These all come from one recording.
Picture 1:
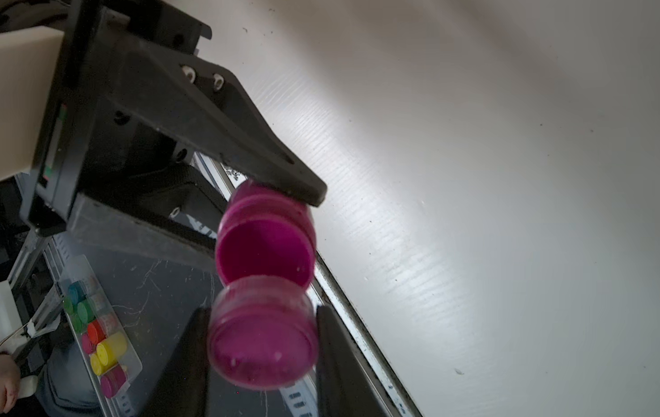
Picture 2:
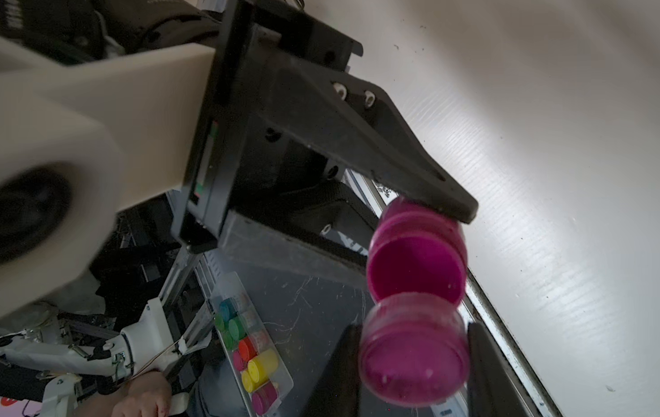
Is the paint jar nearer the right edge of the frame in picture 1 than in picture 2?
no

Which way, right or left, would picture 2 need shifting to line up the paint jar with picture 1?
left

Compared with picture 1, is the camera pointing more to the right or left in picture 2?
left

